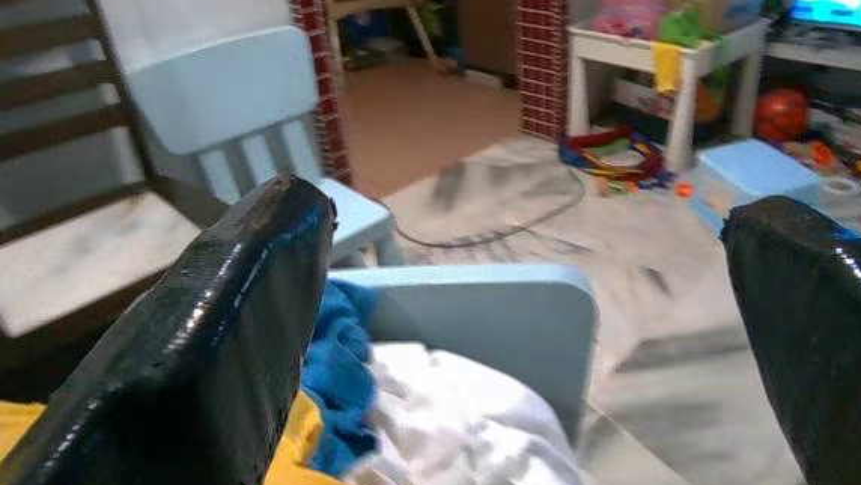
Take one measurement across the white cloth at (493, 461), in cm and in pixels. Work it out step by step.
Real span ≈ 12.3 cm
Edges: (379, 437), (579, 480)
Span in pixels = √((579 - 379)² + (480 - 437)²) = 205 px
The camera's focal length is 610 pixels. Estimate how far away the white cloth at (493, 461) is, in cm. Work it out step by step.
Distance = focal length · real span / span in pixels = 610 · 12.3 / 205 = 36.6 cm
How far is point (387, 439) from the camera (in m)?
0.36
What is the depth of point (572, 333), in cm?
47.1
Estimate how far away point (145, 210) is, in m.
1.02
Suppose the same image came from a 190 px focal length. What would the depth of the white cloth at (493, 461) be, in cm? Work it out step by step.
Distance = focal length · real span / span in pixels = 190 · 12.3 / 205 = 11.4 cm
